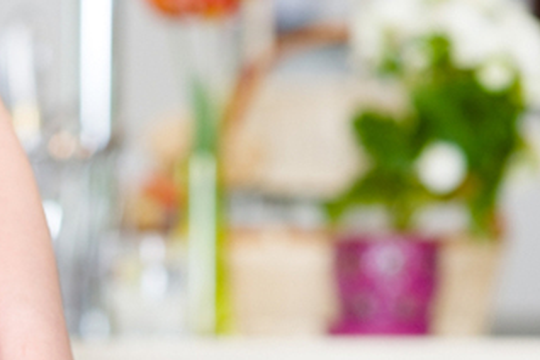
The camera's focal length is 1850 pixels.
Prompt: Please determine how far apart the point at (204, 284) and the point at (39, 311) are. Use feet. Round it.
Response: Straight line: 3 ft.

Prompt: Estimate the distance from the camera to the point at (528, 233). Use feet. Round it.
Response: Roughly 8 ft.

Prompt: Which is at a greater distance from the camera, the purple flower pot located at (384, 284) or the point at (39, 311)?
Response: That would be the purple flower pot located at (384, 284).

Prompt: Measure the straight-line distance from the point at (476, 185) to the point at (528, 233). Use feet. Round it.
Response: Estimated: 2 ft.

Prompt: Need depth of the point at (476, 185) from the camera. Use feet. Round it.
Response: The camera is 6 ft from the point at (476, 185).

